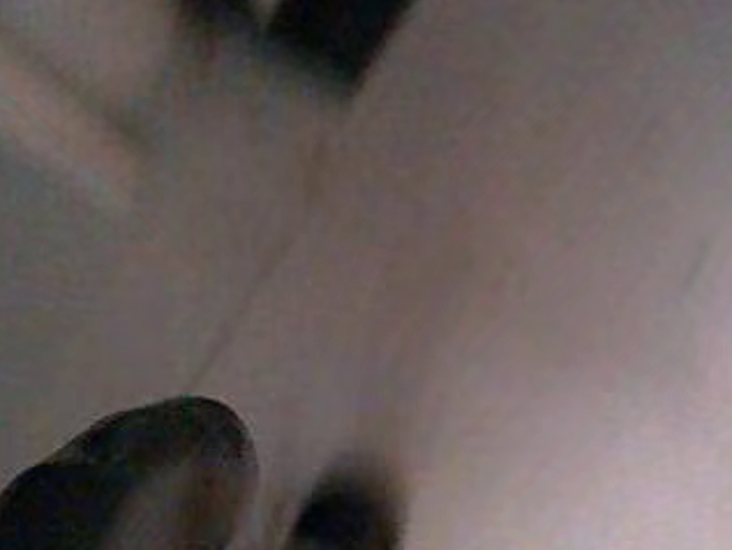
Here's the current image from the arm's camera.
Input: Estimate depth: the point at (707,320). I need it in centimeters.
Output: 59.8 centimeters
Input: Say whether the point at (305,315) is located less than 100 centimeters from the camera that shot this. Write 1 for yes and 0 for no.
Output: 1
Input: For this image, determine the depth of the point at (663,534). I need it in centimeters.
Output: 61.2 centimeters
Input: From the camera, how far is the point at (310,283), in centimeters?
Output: 61.7 centimeters
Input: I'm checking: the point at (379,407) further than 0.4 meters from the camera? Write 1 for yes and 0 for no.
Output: 1
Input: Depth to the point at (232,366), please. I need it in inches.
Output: 25.6 inches
